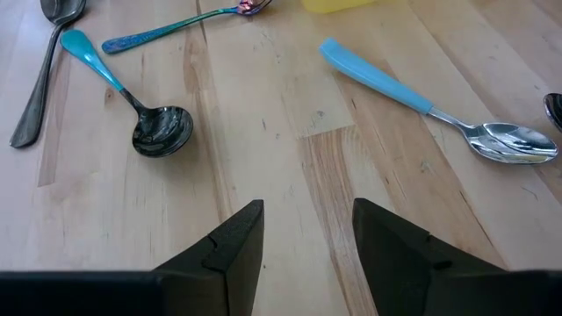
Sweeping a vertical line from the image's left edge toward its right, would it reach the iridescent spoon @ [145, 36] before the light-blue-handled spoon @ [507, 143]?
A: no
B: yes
B: yes
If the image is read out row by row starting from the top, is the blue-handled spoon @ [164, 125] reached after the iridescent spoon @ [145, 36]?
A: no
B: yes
B: yes
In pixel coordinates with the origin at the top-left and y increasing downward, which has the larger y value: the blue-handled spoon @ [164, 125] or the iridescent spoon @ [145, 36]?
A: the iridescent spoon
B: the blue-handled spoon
B: the blue-handled spoon
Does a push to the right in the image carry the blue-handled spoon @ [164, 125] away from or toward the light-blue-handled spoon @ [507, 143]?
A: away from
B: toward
B: toward
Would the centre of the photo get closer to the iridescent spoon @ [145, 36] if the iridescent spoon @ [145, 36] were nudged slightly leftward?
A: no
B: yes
A: no
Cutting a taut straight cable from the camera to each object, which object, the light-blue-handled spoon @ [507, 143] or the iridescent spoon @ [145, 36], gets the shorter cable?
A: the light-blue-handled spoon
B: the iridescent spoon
A: the light-blue-handled spoon
